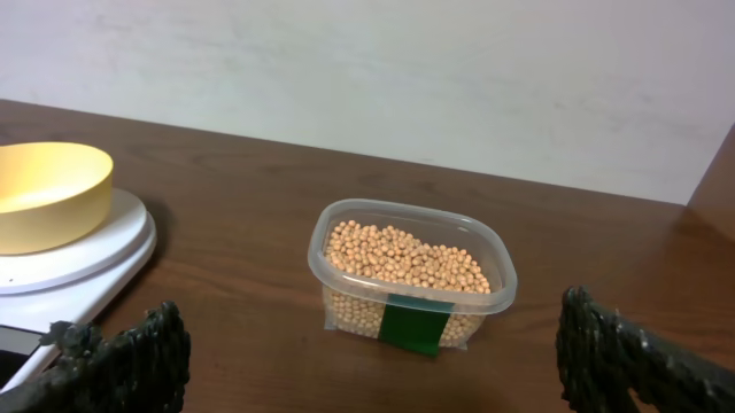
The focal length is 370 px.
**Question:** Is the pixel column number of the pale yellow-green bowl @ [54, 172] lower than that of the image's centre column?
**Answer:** yes

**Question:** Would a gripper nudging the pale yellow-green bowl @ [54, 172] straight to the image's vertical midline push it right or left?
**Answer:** right

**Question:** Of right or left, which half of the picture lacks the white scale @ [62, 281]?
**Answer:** right

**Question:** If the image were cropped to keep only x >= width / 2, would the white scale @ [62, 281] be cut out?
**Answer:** yes

